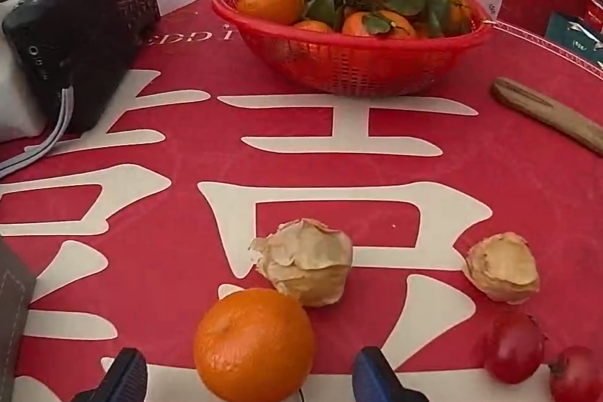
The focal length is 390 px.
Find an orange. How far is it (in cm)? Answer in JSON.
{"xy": [252, 349], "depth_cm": 10.1}
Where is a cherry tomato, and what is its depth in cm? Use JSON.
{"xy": [513, 343], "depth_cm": 10.2}
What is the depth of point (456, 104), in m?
0.195
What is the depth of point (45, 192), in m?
0.187
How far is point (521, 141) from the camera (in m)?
0.176
